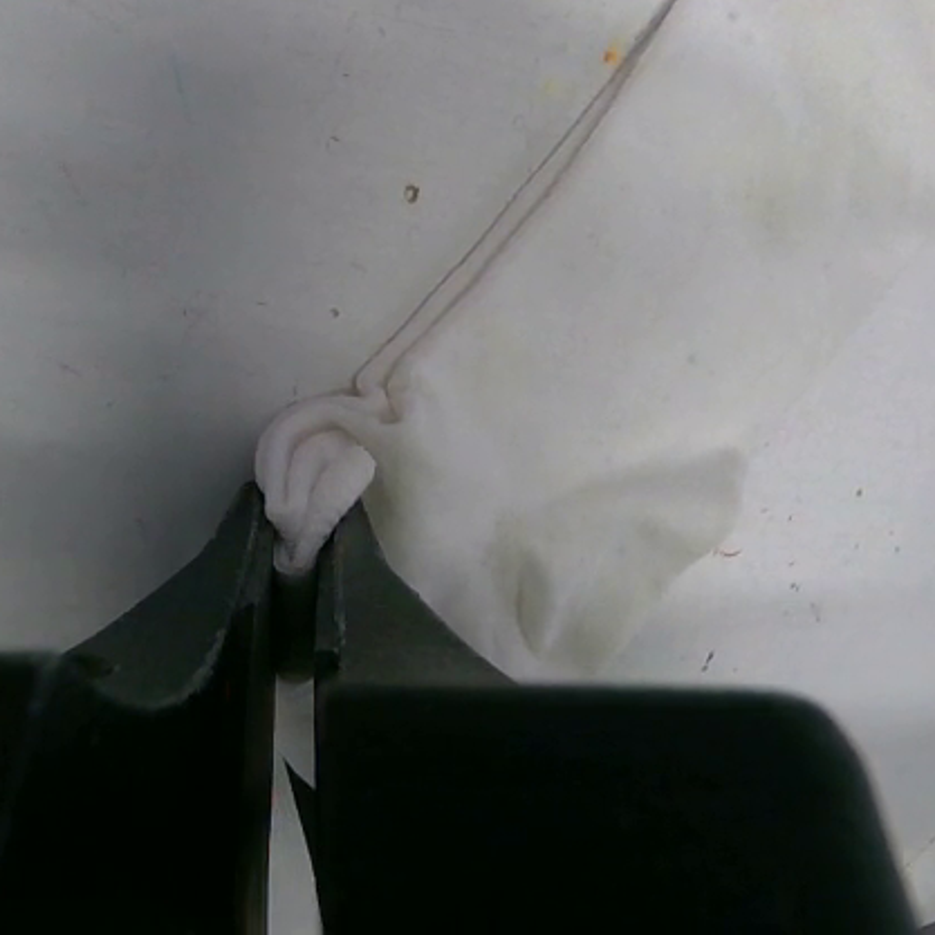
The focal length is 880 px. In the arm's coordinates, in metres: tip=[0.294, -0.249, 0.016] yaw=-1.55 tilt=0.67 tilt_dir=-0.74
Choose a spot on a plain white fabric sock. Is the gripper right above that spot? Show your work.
Plain white fabric sock: pixel (844, 84)
Where the gripper would land: (289, 486)
Error right in the image ≈ 0.122 m
Error up in the image ≈ 0.066 m
Image right, in the arm's axes = (cos(yaw), sin(yaw)) = (cos(-1.55), sin(-1.55)) = (0.021, -1.000)
Image up, in the arm's axes = (-sin(yaw), cos(yaw)) = (1.000, 0.021)
Move = error right × image right + error up × image up = 0.122 × (0.021, -1.000) + 0.066 × (1.000, 0.021) = (0.069, -0.121) m
Target = tip + move = (0.294, -0.249) + (0.069, -0.121) = (0.363, -0.370) m
Length of the move = √(0.069² + (-0.121)²) = 0.139 m
Lined up (within 0.02 m)? 0.139 ≥ 0.02, so no
